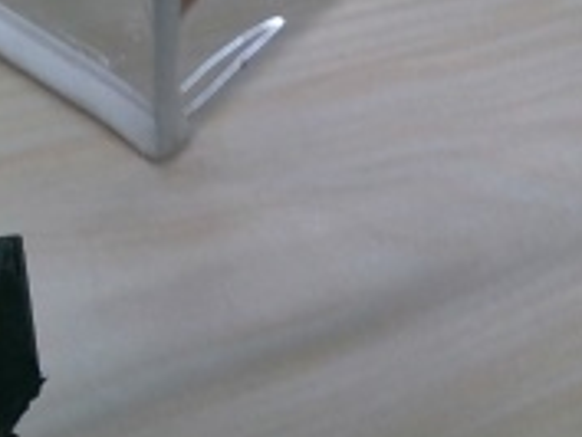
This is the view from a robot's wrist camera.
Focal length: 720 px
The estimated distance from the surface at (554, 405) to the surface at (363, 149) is 3 in.
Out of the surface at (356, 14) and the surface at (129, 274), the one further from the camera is the surface at (356, 14).
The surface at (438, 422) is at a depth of 5 in.
